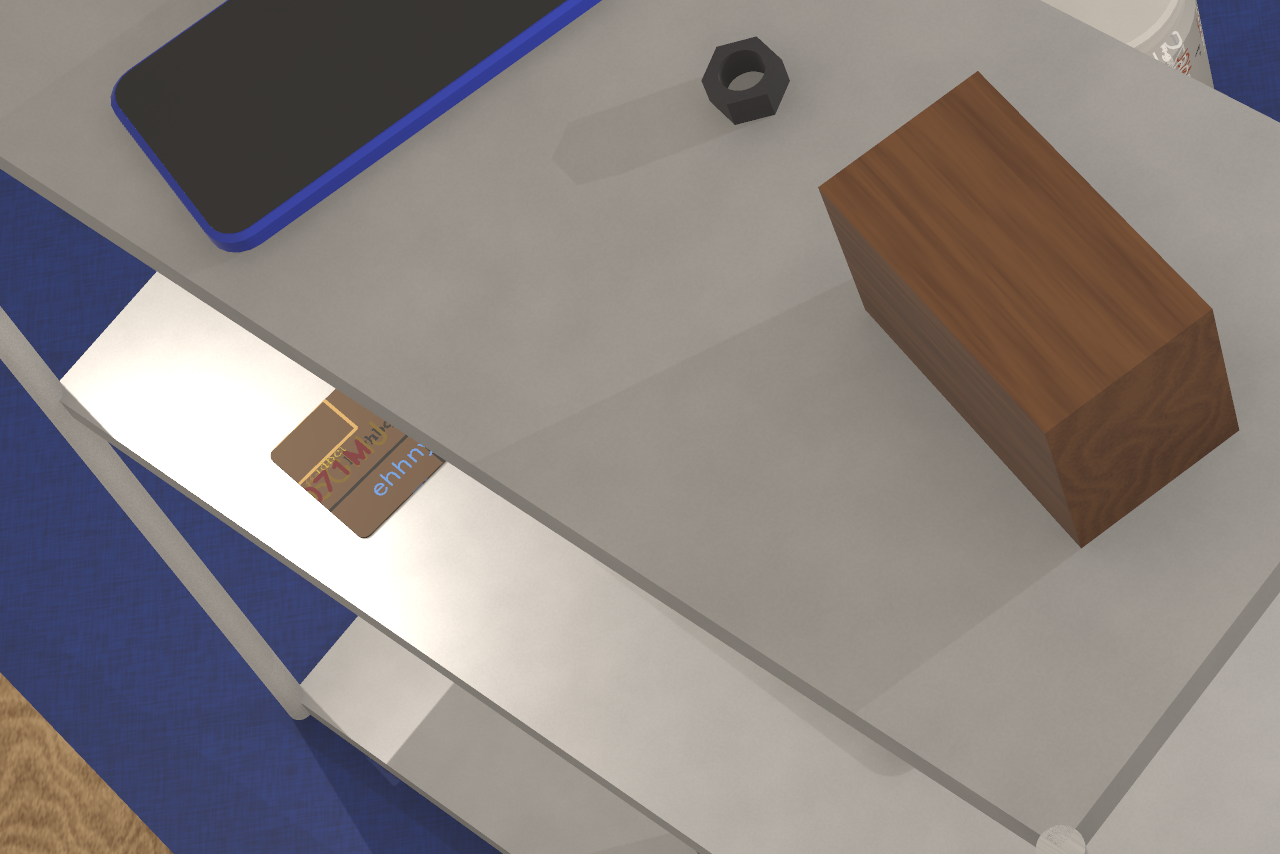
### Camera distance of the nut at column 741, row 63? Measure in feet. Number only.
3

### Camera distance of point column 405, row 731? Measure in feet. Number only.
5

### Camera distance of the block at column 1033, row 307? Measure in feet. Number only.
3

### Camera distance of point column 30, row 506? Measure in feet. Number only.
5

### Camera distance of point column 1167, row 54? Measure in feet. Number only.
5

